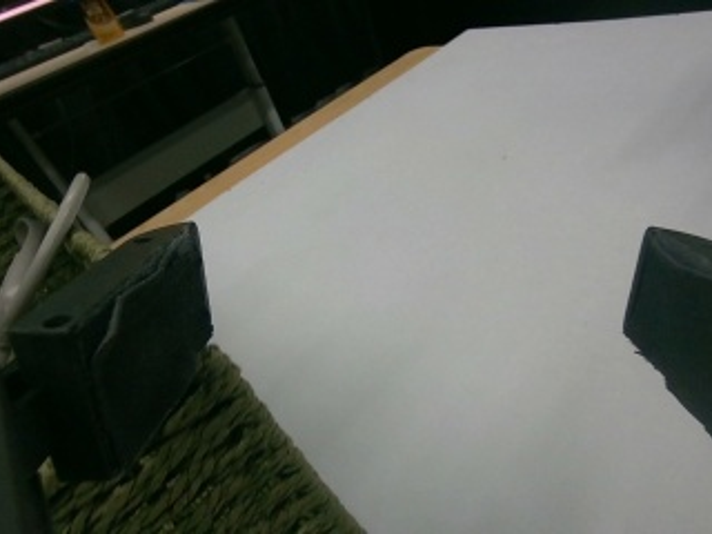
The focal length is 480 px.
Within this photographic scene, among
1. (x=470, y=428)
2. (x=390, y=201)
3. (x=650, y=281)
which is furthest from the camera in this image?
(x=390, y=201)

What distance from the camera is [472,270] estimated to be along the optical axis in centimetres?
27.6

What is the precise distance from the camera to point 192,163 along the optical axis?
174.4 cm

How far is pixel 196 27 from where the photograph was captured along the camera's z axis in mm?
1104

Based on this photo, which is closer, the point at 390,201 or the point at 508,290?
the point at 508,290

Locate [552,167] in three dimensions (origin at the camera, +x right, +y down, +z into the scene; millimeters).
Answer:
(138, -69, 330)

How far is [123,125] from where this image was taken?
5.218 feet

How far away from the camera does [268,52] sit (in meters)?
2.08

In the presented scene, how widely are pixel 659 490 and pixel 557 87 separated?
0.37 m

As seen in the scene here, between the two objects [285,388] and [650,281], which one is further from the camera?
[285,388]

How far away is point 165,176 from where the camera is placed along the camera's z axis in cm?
169.7

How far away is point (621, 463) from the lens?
16.9 centimetres

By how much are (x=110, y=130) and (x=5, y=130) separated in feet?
0.96

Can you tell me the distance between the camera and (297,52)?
2.18 meters

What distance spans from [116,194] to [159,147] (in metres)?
0.21

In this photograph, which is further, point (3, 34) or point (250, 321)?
point (3, 34)

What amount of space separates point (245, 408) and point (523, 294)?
0.17 m

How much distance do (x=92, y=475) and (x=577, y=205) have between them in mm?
289

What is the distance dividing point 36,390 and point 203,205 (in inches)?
18.15

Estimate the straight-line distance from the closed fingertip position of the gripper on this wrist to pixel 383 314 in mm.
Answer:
162

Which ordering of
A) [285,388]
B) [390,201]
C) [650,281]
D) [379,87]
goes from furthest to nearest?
1. [379,87]
2. [390,201]
3. [285,388]
4. [650,281]

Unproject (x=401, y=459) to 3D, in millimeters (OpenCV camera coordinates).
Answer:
(19, 80, 200)

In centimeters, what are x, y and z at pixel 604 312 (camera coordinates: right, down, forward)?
(11.8, 2.2, 22.3)

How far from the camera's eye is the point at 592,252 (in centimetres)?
25.5

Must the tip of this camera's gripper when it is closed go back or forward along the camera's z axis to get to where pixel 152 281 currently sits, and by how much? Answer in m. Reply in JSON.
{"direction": "back", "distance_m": 0.033}

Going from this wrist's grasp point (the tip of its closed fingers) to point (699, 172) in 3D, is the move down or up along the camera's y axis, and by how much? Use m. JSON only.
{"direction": "up", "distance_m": 0.059}

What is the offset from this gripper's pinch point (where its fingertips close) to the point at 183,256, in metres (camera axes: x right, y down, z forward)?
(-0.047, -0.004, -0.024)
